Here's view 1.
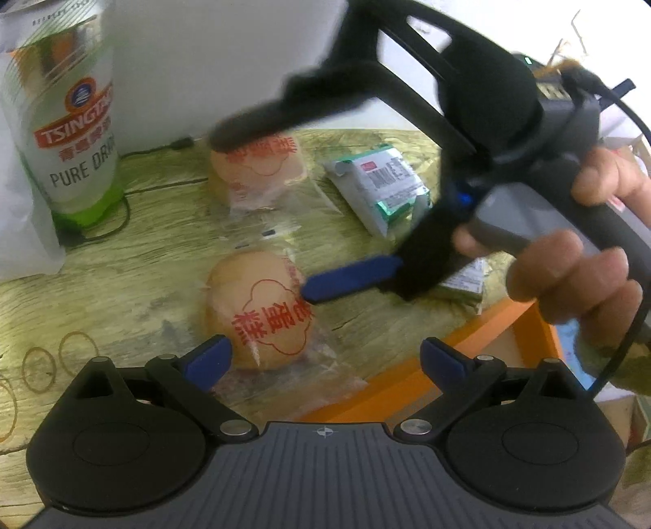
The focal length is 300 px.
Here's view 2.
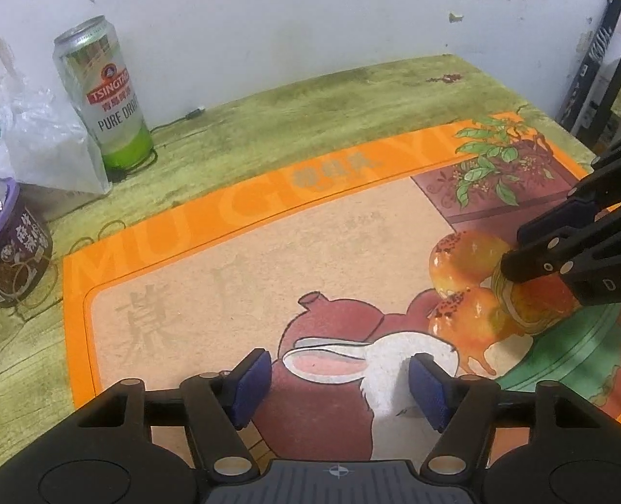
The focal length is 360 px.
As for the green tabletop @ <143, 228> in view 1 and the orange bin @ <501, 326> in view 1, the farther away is the orange bin.
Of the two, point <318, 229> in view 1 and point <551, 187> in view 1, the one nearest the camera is point <551, 187> in view 1.
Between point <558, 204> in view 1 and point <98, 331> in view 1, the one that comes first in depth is point <558, 204> in view 1.
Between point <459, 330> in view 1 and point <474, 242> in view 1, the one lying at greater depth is point <459, 330> in view 1.
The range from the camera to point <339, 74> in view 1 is 7.8 centimetres.
